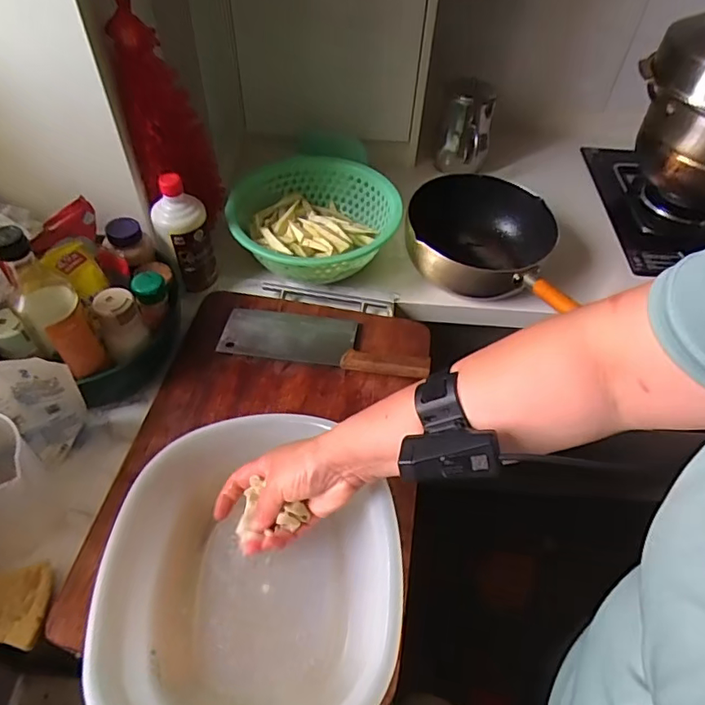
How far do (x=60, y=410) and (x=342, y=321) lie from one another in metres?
0.378

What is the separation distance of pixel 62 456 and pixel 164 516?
0.660 feet

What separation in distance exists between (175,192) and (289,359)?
28.2 centimetres

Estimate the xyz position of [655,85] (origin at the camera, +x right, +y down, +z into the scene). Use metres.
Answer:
(0.532, -0.469, 0.921)

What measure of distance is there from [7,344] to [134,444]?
183 millimetres

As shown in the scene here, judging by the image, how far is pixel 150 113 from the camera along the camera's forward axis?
26.97 inches

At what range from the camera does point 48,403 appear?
23.54 inches

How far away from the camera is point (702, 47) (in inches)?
34.49

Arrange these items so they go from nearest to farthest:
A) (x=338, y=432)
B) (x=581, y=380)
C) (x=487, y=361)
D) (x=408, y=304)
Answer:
(x=581, y=380) → (x=487, y=361) → (x=338, y=432) → (x=408, y=304)

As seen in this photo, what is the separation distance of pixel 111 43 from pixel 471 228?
23.93 inches

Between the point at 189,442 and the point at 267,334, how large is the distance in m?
0.237

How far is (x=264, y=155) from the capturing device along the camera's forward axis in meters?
1.116

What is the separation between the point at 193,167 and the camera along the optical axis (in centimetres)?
77.3

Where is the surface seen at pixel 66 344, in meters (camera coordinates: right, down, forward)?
(-0.321, -0.009, 0.589)

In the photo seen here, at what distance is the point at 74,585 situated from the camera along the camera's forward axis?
20.90 inches

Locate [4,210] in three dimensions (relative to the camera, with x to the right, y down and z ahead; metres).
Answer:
(-0.445, -0.182, 0.671)

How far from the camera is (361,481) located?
0.456m

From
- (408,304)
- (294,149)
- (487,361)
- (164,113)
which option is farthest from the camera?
(294,149)

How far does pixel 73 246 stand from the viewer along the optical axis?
62.1 centimetres

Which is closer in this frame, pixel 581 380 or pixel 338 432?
pixel 581 380

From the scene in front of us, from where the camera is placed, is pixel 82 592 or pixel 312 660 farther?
pixel 82 592

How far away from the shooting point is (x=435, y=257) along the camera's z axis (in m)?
0.794

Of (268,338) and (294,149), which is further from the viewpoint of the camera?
(294,149)
